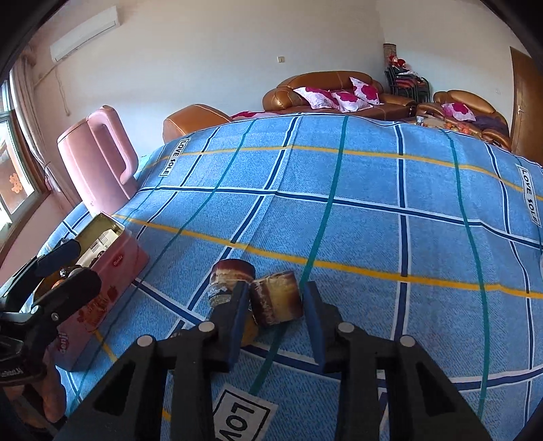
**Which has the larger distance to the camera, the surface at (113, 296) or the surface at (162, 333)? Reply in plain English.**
The surface at (113, 296) is the more distant one.

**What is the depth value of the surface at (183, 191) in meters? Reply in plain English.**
Approximately 0.298 m.

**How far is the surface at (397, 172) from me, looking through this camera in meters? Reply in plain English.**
0.203 m from the camera.

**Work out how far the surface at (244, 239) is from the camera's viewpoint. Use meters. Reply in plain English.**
0.200 m, roughly.

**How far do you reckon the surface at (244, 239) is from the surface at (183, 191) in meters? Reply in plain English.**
They're about 0.165 m apart.

